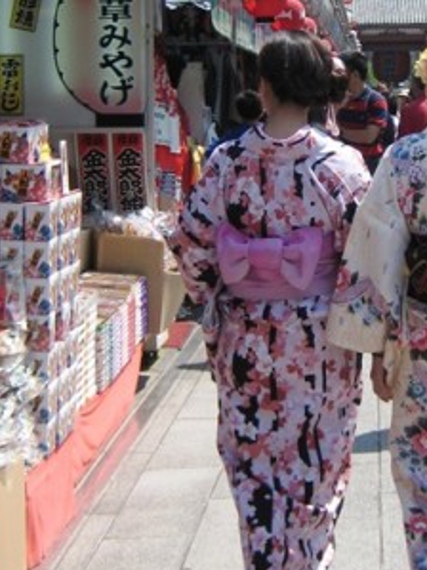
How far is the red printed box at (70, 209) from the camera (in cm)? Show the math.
Edges: (71, 191), (70, 230)
True size ≈ 15.9 cm
Size in the image = √((71 − 70)² + (230 − 191)²) = 39 px
Focal length ≈ 1170 px
Depth = focal length × true size ÷ size in the image = 1170 × 15.9 ÷ 39 = 477.0 cm
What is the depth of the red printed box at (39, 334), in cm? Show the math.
Edges: (41, 315), (41, 351)
True size ≈ 13.6 cm
Size in the image = 351 − 315 = 36 px
Depth = focal length × true size ÷ size in the image = 1170 × 13.6 ÷ 36 = 442.0 cm
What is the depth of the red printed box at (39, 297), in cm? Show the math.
Edges: (41, 278), (41, 315)
True size ≈ 14.0 cm
Size in the image = 315 − 278 = 37 px
Depth = focal length × true size ÷ size in the image = 1170 × 14.0 ÷ 37 = 442.7 cm
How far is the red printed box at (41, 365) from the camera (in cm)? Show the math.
Edges: (27, 357), (60, 357)
True size ≈ 12.6 cm
Size in the image = 60 − 27 = 33 px
Depth = focal length × true size ÷ size in the image = 1170 × 12.6 ÷ 33 = 446.7 cm
